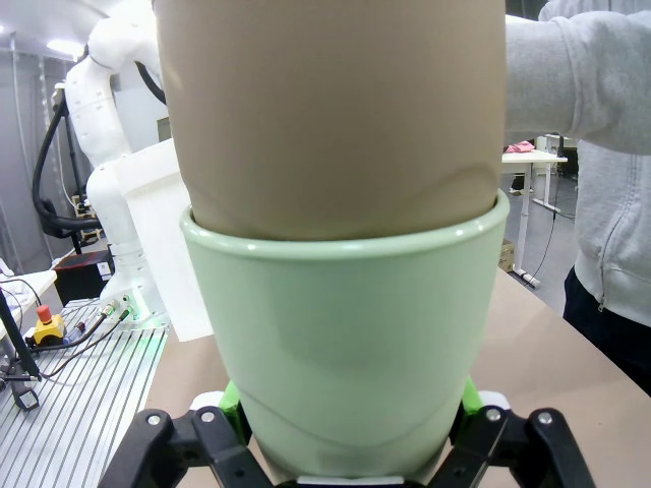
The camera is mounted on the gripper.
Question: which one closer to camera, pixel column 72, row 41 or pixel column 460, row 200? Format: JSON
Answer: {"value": "pixel column 460, row 200"}

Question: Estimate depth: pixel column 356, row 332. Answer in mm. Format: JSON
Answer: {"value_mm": 66}

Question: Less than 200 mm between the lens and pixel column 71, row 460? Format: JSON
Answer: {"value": false}

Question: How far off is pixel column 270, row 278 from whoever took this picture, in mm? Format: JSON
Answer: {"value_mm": 64}

